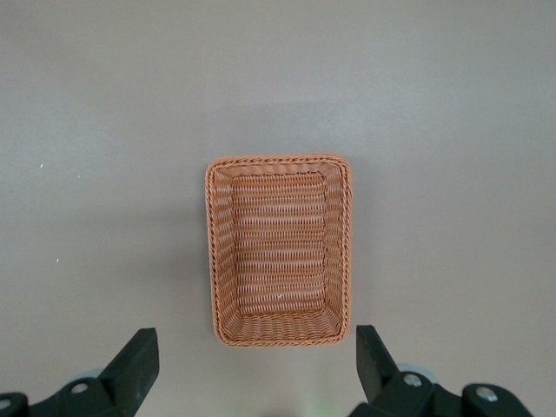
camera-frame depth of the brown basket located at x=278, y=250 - 63.0 centimetres
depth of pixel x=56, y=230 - 63.1 centimetres
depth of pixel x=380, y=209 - 61.5 centimetres
